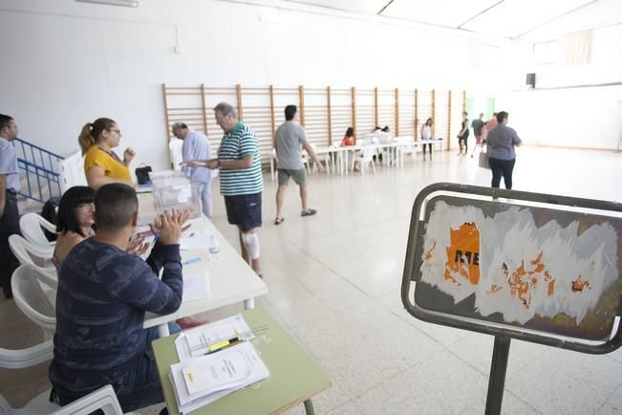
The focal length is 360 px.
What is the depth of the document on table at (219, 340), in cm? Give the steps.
Opposite edges: (175, 348), (248, 326)
True size across the view ≈ 26.6 cm
Size in pixels = √((248 − 175)² + (348 − 326)²) = 76 px
Depth = focal length × true size ÷ size in pixels = 360 × 26.6 ÷ 76 = 126.0 cm
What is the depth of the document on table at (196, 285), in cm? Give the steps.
Opposite edges: (196, 271), (196, 300)
True size across the view ≈ 12.8 cm
Size in pixels = 300 − 271 = 29 px
Depth = focal length × true size ÷ size in pixels = 360 × 12.8 ÷ 29 = 158.9 cm
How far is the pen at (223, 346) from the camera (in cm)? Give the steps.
Opposite edges: (205, 354), (241, 340)
True size across the view ≈ 12.8 cm
Size in pixels = √((241 − 205)² + (354 − 340)²) = 39 px
Depth = focal length × true size ÷ size in pixels = 360 × 12.8 ÷ 39 = 118.2 cm
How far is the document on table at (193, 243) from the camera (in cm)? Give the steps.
Opposite edges: (180, 243), (209, 240)
True size across the view ≈ 17.5 cm
Size in pixels = √((209 − 180)² + (243 − 240)²) = 29 px
Depth = focal length × true size ÷ size in pixels = 360 × 17.5 ÷ 29 = 217.2 cm
